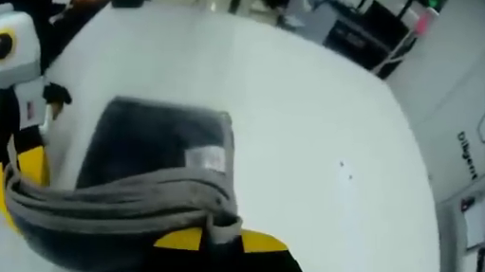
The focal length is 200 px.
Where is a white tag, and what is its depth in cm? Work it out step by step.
Position in the image: (210, 157)
Opposite edges: (185, 159), (225, 159)
Size in the image = 225 - 185 = 40 px
Physical size ~ 4.9 cm
Distance from the camera = focal length * physical size / size in the image = 200 * 4.9 / 40 = 24.5 cm
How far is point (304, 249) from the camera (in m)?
0.233
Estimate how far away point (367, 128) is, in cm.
43.0
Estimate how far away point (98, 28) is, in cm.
36.9
